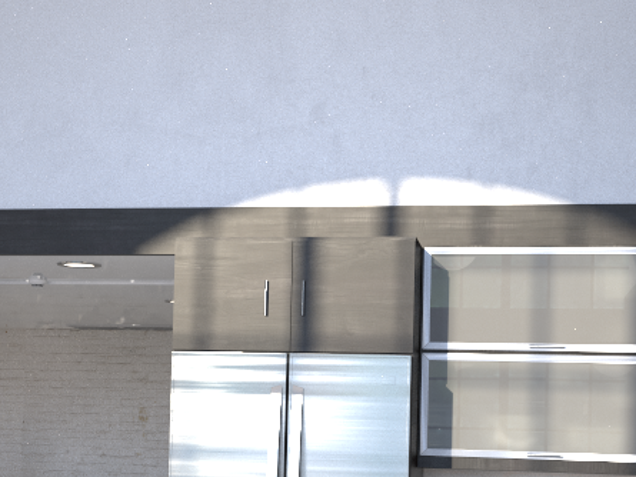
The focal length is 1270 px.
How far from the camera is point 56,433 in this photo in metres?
11.3

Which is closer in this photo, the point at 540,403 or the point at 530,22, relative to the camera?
the point at 540,403

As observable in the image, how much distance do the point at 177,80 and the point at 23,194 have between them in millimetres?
815

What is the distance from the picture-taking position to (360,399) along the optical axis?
14.3ft

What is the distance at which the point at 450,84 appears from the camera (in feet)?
16.9

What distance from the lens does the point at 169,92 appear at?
5340mm

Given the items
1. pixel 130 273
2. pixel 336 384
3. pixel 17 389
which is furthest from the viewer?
pixel 17 389

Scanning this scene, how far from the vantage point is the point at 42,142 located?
540 centimetres

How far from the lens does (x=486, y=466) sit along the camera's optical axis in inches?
181

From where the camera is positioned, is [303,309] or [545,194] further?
[545,194]

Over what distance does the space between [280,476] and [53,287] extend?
3.59m

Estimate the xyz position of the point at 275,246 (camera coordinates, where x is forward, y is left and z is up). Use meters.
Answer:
(4.54, 0.15, -0.03)

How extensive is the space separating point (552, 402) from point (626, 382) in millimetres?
267

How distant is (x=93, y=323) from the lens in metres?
10.6

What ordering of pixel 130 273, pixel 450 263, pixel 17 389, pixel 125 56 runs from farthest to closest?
pixel 17 389
pixel 130 273
pixel 125 56
pixel 450 263

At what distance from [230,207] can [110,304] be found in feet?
12.2

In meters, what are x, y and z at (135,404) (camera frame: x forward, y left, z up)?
(11.23, 1.64, -1.49)

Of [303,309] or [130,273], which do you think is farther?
[130,273]

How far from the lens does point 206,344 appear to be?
178 inches

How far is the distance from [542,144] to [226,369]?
1577 millimetres

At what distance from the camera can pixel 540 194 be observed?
5.04 meters

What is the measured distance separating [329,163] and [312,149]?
0.31ft

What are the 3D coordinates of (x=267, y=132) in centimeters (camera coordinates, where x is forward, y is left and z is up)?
(525, 21, 43)
